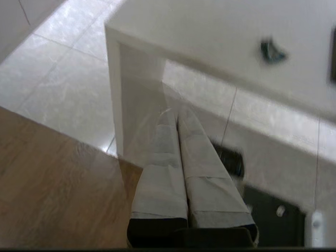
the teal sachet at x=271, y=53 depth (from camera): 60 centimeters.
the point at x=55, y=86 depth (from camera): 154 centimeters.
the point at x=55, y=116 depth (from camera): 144 centimeters.
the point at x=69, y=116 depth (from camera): 145 centimeters.
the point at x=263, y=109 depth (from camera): 161 centimeters.
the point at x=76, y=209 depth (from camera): 119 centimeters.
